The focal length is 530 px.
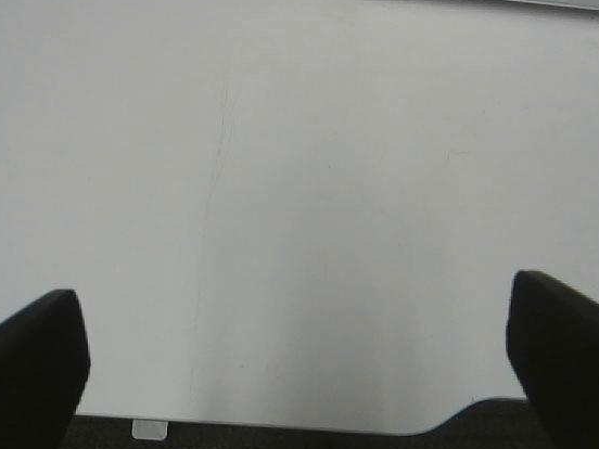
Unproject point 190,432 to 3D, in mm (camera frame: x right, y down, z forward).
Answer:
(-61, 115, 308)

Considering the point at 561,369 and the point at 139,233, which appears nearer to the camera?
the point at 561,369

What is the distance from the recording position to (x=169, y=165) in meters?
0.37

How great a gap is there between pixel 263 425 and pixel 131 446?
72 mm

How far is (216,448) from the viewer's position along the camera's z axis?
0.31 m

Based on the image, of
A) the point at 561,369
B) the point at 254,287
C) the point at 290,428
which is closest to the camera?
the point at 561,369

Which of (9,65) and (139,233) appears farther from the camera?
(9,65)

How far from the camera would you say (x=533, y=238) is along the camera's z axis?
369 mm

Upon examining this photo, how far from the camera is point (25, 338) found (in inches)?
3.85

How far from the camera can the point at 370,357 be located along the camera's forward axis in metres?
0.33

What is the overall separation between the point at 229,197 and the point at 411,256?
12.9 centimetres

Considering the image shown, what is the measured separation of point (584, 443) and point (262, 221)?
275 mm

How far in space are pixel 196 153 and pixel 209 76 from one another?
0.229 feet

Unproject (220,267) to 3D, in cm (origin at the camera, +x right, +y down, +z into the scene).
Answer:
(-5.0, 2.7, 34.5)

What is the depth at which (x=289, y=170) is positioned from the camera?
0.38m

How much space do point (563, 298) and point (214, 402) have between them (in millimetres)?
246

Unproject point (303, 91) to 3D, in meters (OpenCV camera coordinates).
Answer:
(0.003, -0.102, 0.406)

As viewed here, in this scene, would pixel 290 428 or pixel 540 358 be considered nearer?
pixel 540 358

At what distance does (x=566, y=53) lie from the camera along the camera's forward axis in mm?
438

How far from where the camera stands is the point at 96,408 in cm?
30.7

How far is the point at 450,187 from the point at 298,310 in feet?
0.46

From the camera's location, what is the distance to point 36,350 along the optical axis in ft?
0.33

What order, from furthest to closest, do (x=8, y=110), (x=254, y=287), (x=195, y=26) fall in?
(x=195, y=26) > (x=8, y=110) > (x=254, y=287)
